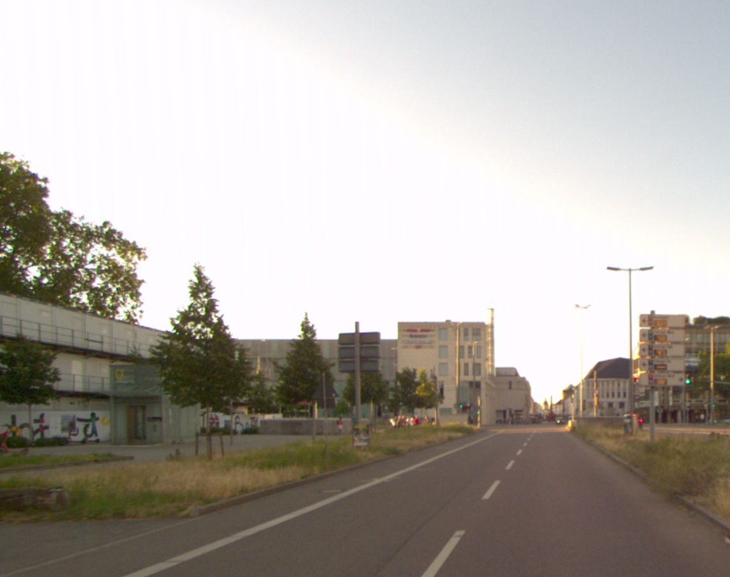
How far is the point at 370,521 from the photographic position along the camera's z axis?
9541 millimetres

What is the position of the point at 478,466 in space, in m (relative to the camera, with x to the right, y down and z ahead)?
(3.51, 5.53, 17.76)

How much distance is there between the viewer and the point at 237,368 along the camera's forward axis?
21.0 meters

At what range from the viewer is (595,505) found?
8.93m

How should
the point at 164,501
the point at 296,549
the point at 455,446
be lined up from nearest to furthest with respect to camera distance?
the point at 296,549, the point at 164,501, the point at 455,446

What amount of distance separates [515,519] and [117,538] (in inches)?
236

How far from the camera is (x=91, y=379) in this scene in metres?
46.4

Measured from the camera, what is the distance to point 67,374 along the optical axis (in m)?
44.6

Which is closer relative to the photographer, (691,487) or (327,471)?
(691,487)

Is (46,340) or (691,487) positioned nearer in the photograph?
(691,487)

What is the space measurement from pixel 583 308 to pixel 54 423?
49.8 m

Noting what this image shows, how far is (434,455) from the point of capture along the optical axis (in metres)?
23.6

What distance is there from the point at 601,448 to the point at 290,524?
15416 millimetres

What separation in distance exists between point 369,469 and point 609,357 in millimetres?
9945

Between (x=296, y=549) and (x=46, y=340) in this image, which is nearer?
(x=296, y=549)

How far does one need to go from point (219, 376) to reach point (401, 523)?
1242 centimetres

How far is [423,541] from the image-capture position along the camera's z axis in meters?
7.51

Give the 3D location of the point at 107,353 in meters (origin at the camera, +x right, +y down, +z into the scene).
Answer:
(-16.60, 5.00, 47.26)

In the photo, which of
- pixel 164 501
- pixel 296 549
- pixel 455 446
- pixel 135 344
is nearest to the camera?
pixel 296 549

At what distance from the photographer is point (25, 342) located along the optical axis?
37.6 meters

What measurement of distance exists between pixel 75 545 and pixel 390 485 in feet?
22.6

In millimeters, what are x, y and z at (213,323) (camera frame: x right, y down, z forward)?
(-4586, 1351, 21875)

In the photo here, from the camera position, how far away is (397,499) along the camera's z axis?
38.8 feet
